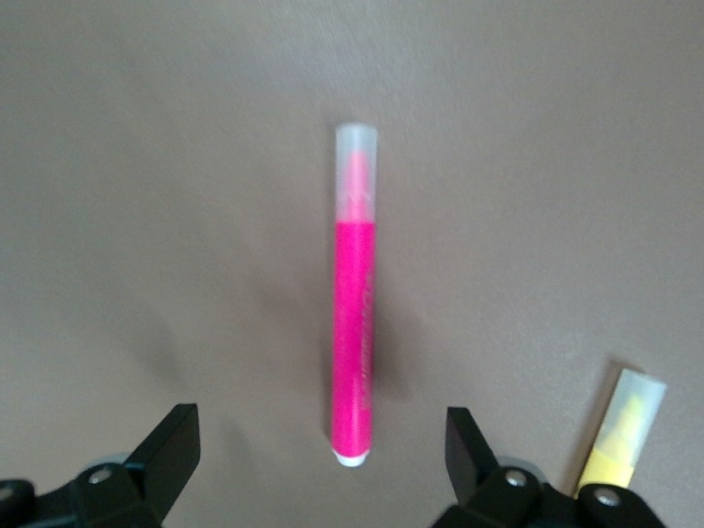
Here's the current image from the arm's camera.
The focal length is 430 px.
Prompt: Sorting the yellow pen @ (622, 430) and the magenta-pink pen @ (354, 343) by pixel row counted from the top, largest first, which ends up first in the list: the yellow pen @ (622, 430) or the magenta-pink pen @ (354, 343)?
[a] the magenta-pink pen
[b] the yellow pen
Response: b

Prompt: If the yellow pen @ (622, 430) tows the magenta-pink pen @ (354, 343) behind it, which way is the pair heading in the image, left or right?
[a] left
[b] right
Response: b

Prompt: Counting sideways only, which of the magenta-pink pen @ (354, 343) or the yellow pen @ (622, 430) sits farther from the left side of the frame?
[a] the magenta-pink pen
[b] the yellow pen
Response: b

